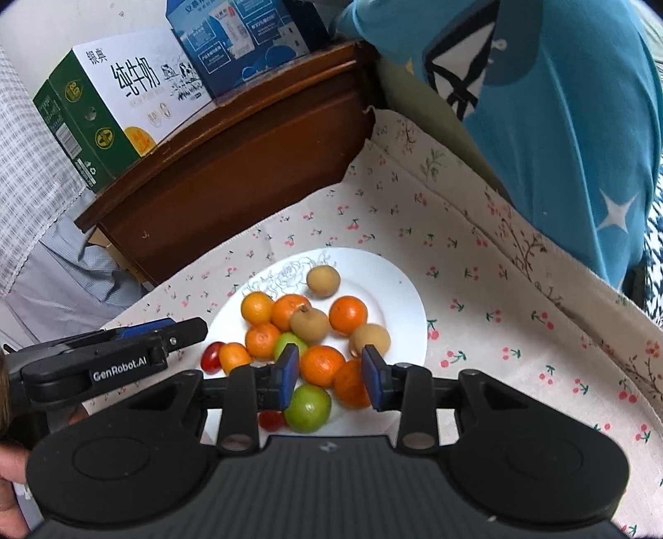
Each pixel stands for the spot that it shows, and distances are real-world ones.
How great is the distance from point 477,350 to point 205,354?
22.1 cm

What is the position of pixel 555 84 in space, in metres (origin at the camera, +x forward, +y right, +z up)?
(0.077, 0.088, 0.076)

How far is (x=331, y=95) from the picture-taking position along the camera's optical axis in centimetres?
32.6

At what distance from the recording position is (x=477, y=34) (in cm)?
10.3

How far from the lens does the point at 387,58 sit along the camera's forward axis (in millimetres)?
258

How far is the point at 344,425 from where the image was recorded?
18.6 cm

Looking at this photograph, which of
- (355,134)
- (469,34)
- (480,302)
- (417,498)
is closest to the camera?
(417,498)

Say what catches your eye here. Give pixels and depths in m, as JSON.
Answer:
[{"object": "blue cushion", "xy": [559, 117], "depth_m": 0.085}, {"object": "red cherry tomato", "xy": [211, 356], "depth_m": 0.251}, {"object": "white plate", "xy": [406, 290], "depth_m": 0.234}, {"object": "orange", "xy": [321, 364], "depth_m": 0.199}, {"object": "green fruit", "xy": [308, 408], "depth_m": 0.184}, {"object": "green milk carton box", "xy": [103, 111], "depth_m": 0.269}]

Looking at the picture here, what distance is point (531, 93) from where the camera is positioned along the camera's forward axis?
9.3 centimetres

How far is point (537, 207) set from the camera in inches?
5.14

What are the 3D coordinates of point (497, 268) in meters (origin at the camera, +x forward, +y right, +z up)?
(0.203, 0.125, 0.008)

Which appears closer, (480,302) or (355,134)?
(480,302)

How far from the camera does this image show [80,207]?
562 millimetres

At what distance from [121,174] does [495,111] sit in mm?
430

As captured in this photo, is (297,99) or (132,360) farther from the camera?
(297,99)

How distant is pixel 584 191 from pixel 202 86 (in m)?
0.665

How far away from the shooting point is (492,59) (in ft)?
0.343

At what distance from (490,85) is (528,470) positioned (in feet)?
0.534
